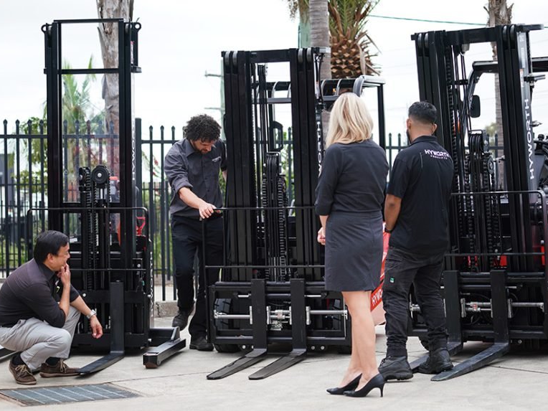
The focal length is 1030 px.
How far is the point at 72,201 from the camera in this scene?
9.10 m

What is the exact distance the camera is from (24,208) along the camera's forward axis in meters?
13.7

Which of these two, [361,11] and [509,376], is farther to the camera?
[361,11]

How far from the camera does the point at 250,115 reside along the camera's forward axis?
8.93 meters

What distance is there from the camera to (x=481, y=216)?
856 cm

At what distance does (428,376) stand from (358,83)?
302 cm

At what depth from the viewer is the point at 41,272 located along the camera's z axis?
304 inches

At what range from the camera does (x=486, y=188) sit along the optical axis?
8549mm

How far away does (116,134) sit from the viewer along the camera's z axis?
9.40 meters

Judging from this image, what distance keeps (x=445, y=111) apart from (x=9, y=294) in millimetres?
3876

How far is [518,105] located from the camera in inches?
328

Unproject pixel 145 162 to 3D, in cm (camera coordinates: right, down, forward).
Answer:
(-178, -60, 1423)

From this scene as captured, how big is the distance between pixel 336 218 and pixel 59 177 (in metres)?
3.21

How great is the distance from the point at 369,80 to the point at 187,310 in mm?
2712

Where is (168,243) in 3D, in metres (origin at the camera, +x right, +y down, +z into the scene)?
(-1.40, 0.50, 13.61)

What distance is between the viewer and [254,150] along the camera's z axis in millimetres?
9038

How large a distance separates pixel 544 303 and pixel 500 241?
0.67m

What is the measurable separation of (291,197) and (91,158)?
6.30 meters

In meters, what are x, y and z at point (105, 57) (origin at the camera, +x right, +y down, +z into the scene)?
(-2.16, -1.91, 13.18)

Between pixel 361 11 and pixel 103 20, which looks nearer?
pixel 103 20

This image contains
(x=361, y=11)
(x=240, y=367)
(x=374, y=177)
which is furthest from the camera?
(x=361, y=11)

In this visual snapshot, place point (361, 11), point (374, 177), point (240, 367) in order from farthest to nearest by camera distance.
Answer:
point (361, 11) > point (240, 367) > point (374, 177)
